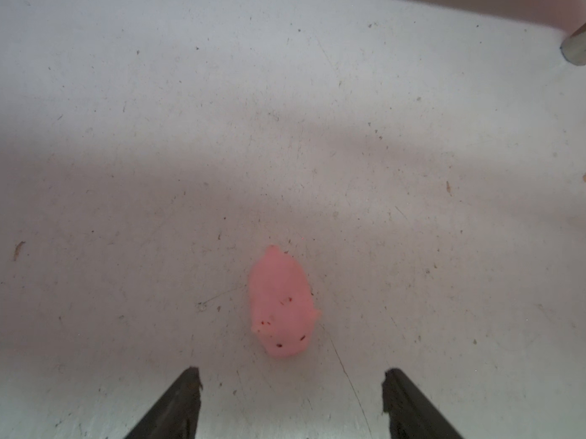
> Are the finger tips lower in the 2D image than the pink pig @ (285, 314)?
yes
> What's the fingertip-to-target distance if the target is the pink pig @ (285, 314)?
3.5 cm
